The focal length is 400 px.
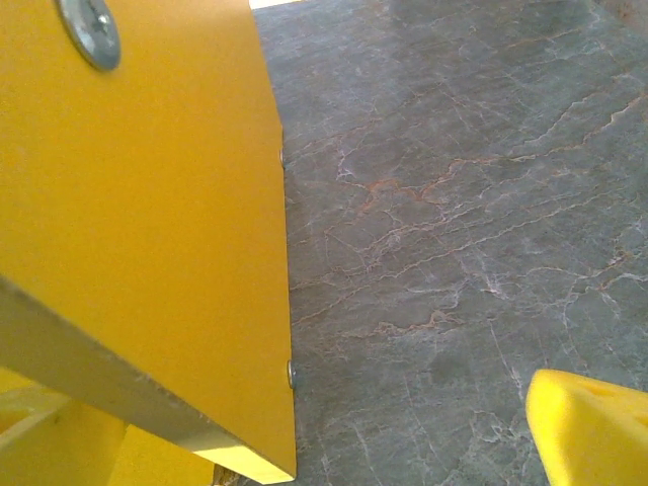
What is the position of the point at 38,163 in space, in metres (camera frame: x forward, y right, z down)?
(0.039, -0.029, -0.008)

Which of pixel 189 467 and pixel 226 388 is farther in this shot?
pixel 189 467

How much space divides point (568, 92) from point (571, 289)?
146mm

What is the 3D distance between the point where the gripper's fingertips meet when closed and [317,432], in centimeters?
6.3

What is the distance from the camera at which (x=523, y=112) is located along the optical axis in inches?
9.44

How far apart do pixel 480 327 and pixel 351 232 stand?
7.5 cm

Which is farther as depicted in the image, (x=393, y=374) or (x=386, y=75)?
(x=386, y=75)

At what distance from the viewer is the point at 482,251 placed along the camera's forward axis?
0.18m

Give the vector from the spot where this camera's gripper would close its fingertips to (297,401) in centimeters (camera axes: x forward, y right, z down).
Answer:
(6.0, -1.2, 2.8)

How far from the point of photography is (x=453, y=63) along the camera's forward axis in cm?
28.1

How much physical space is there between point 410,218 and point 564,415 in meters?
0.13

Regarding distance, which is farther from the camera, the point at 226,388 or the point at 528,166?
the point at 528,166

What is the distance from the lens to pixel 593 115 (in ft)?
0.76

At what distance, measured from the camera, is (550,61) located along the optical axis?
0.882ft

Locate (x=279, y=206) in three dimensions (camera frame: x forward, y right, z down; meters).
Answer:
(0.197, -0.024, -0.017)

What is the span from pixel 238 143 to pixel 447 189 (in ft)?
0.40

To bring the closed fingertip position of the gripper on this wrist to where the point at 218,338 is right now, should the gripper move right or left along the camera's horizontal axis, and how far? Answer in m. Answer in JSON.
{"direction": "left", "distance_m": 0.023}

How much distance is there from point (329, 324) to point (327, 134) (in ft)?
0.43

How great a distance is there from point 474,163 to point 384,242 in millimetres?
73

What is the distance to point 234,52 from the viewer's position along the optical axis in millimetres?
143

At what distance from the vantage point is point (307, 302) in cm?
17.9

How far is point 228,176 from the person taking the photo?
0.356ft

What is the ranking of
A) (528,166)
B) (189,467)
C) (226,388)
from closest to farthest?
(226,388) < (189,467) < (528,166)

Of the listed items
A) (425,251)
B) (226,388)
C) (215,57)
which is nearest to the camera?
(226,388)

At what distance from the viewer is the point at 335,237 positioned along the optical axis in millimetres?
199

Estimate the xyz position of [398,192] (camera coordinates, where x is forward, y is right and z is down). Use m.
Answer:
(0.212, 0.038, -0.025)

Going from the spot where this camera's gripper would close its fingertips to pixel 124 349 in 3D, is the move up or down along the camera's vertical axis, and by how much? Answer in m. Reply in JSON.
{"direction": "up", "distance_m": 0.022}
